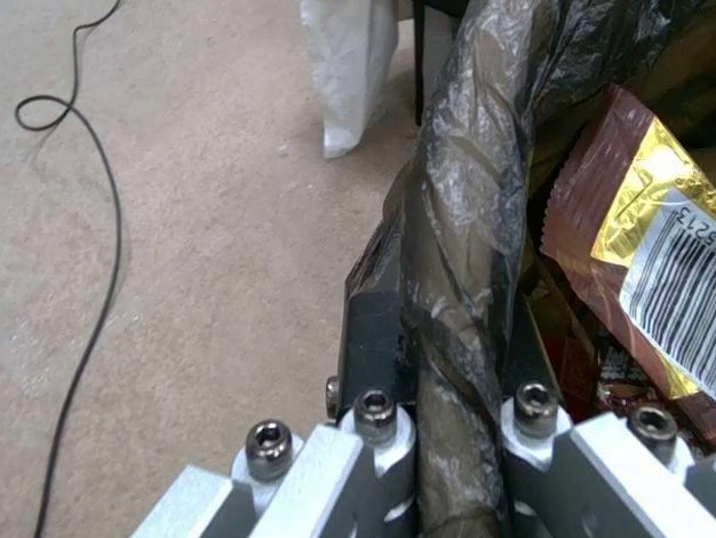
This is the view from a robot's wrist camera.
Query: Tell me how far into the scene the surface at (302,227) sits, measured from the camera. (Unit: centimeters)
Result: 85.5cm
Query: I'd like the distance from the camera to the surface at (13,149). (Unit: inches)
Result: 40.6in
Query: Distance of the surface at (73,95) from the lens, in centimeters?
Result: 112.8cm
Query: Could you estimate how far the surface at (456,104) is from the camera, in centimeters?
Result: 12.0cm
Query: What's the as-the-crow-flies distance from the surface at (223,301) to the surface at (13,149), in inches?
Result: 21.6in
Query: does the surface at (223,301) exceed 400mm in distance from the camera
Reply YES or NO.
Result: YES
